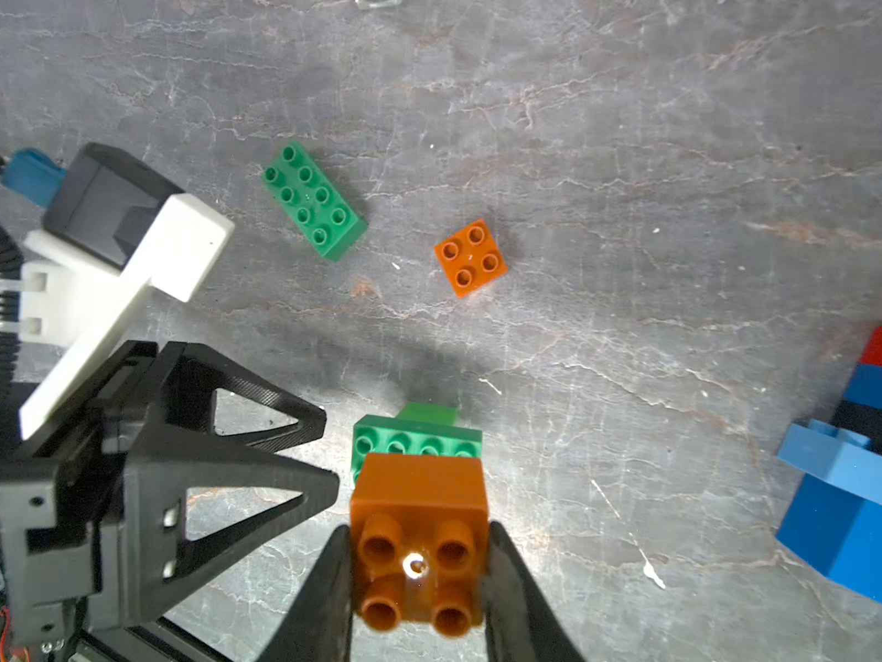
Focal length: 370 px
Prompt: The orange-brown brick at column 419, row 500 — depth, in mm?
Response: 84mm

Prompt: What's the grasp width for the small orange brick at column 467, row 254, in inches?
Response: 1.2in

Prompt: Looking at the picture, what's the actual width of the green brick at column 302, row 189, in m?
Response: 0.031m

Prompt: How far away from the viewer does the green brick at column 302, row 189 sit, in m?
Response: 0.227m

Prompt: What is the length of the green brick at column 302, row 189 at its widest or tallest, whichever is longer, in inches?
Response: 2.7in

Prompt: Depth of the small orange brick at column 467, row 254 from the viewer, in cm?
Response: 20.7cm

